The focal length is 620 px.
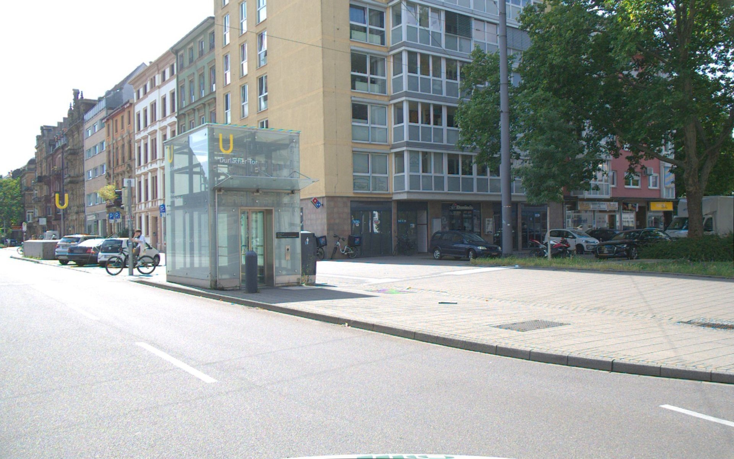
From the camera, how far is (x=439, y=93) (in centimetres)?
3655

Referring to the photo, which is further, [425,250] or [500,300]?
[425,250]

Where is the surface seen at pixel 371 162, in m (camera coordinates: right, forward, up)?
(-0.11, 35.40, 3.44)

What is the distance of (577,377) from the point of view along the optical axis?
6875 millimetres

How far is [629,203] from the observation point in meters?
48.6

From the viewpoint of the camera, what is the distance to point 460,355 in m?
8.21

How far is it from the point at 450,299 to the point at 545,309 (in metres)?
2.44

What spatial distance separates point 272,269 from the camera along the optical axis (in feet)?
57.6

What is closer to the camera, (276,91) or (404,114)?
(404,114)

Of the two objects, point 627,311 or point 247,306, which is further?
point 247,306

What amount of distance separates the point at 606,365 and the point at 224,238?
11689mm

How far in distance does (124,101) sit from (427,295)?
2817 inches

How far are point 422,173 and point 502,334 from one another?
26.8m

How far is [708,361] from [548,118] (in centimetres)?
1742

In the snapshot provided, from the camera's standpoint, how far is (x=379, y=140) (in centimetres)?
3590

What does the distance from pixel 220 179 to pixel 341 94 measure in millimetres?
18676

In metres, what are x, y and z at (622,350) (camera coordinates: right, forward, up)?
(3.21, 7.94, -1.53)

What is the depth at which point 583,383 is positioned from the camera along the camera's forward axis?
6.68 meters

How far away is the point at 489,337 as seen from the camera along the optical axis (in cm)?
895

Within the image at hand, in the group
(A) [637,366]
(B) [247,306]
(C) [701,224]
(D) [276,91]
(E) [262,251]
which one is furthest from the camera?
(D) [276,91]

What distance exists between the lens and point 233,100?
43313 millimetres

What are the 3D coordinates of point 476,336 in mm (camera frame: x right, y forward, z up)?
(1533, 9102, -1556)

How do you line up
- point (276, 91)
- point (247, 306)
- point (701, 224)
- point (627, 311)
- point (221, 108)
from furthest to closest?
1. point (221, 108)
2. point (276, 91)
3. point (701, 224)
4. point (247, 306)
5. point (627, 311)
